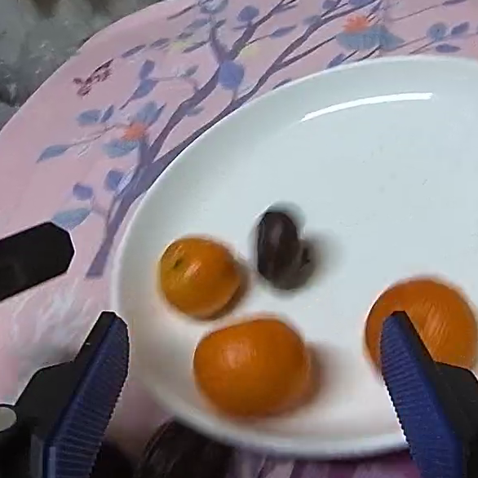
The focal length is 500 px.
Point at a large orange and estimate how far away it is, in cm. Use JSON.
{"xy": [254, 365], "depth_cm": 17.7}
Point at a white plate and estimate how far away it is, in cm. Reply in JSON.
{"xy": [454, 170], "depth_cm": 25.9}
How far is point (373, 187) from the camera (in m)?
0.277
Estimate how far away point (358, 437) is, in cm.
15.0
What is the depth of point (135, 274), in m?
0.267
